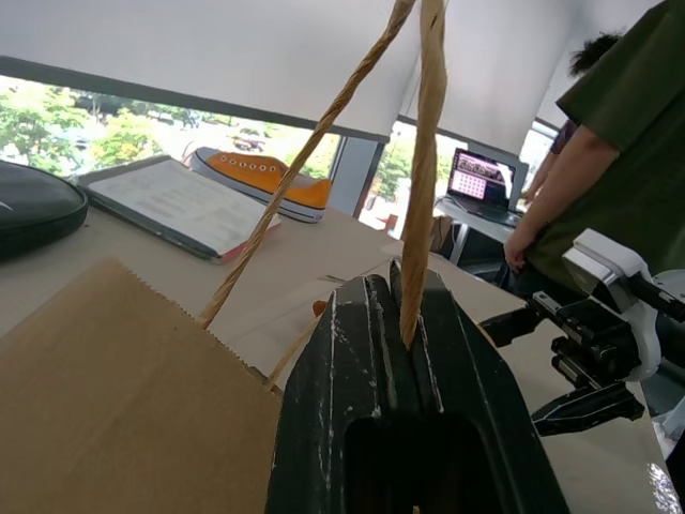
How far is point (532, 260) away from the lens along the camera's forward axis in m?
0.961

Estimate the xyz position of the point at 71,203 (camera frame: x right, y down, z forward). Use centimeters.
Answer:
(-28.4, -5.5, 43.9)

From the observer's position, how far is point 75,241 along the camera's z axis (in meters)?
0.433

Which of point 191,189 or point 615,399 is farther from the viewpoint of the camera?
point 191,189

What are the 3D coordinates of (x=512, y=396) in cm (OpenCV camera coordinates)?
(2.4, 2.0, 6.1)

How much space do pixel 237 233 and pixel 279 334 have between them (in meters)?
0.178

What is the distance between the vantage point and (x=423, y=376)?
0.060m

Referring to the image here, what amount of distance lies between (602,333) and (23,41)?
2.456 ft

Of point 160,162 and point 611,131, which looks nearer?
point 160,162

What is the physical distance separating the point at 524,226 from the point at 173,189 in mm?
741

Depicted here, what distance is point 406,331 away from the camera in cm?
6.7

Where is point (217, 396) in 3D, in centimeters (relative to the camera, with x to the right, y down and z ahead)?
(-2.7, 3.0, 9.1)

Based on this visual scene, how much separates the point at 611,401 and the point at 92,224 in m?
0.512

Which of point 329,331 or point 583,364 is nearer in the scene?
point 329,331

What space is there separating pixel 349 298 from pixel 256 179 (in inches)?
26.12

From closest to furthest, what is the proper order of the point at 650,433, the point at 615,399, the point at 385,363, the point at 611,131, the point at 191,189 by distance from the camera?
the point at 385,363, the point at 615,399, the point at 650,433, the point at 191,189, the point at 611,131

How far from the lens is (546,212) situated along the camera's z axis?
91.4cm

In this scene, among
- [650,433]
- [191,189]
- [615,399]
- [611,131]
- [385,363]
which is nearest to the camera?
[385,363]

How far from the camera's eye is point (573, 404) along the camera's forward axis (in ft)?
0.793

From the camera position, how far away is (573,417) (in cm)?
23.7

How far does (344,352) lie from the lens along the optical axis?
0.209 feet

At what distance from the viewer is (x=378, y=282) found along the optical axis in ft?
0.273

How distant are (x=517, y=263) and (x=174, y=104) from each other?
806 millimetres
